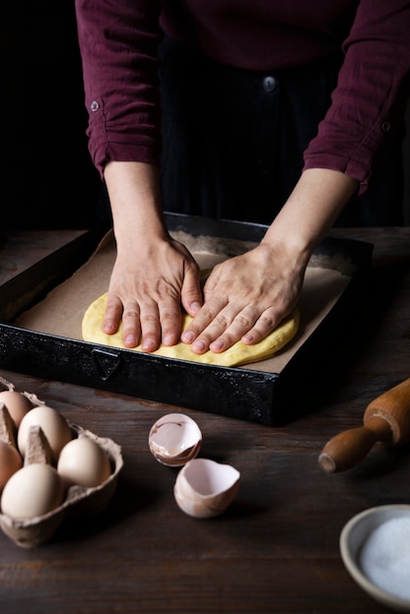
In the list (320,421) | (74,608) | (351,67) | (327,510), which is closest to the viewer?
(74,608)

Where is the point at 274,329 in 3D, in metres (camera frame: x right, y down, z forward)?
(0.13, 0.04, 1.25)

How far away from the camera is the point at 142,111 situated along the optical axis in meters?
1.42

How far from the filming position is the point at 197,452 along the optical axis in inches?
38.0

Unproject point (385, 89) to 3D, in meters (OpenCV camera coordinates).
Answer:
(0.35, -0.43, 1.35)

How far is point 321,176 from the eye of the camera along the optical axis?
1341mm

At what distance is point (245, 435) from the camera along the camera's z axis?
3.39 feet

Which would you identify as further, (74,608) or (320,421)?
(320,421)

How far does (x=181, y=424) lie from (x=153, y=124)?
0.72 meters

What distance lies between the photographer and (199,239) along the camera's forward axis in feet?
5.41

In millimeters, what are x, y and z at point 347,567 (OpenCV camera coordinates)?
(160, 293, 774)

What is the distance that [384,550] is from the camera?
0.78 m

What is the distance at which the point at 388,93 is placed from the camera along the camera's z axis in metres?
1.35

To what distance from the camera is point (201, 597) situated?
763 mm

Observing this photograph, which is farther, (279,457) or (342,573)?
(279,457)

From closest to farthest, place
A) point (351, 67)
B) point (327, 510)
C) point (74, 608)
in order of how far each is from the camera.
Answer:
point (74, 608)
point (327, 510)
point (351, 67)

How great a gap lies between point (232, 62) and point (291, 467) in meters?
1.04

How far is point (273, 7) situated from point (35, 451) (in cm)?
107

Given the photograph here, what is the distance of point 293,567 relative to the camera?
2.63 feet

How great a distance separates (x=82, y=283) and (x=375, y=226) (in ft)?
2.54

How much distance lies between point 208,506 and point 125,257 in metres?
0.63

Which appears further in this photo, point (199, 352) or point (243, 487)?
point (199, 352)

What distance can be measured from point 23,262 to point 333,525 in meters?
1.00
